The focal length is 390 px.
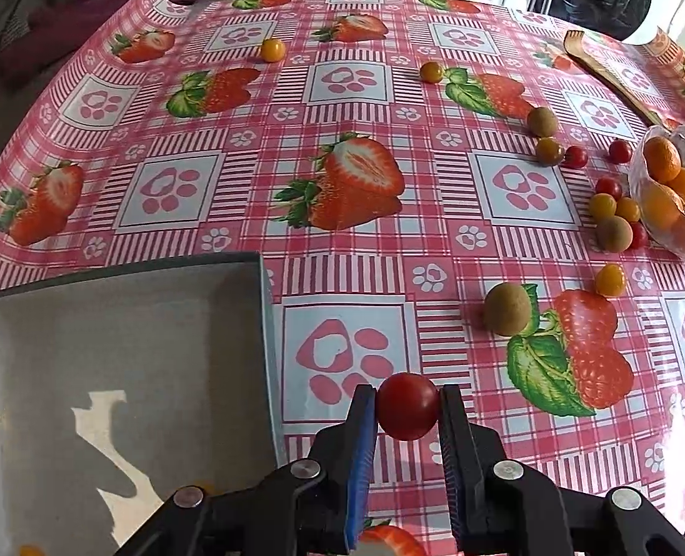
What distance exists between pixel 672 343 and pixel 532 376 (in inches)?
4.60

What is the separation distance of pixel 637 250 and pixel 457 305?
15.5 cm

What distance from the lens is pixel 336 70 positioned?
0.316 metres

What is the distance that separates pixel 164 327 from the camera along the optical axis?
0.196 m

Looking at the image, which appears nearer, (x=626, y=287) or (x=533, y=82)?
(x=626, y=287)

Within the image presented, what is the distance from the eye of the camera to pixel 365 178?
0.248 m

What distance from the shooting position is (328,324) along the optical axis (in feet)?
0.651

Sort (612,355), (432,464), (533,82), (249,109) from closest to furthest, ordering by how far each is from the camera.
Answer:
(432,464)
(612,355)
(249,109)
(533,82)

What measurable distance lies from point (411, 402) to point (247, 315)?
114mm

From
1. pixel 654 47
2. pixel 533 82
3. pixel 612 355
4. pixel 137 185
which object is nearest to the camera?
pixel 612 355

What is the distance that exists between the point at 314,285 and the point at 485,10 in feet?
1.542

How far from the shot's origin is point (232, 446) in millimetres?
166

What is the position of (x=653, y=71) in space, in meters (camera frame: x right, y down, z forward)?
(0.442, -0.324, 0.372)

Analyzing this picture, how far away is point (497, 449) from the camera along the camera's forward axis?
82 mm

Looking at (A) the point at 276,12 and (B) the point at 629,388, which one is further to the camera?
(A) the point at 276,12

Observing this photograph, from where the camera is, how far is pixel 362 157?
25.8cm

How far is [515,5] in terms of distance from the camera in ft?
3.073

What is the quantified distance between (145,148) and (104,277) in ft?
0.482

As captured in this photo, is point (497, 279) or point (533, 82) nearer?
point (497, 279)

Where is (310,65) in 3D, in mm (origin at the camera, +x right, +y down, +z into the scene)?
(-37, -199, 325)

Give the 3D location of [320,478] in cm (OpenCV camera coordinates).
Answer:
(-0.6, 4.3, 7.6)

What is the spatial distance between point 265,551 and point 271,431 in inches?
3.36

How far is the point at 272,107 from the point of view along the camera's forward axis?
29.2 centimetres
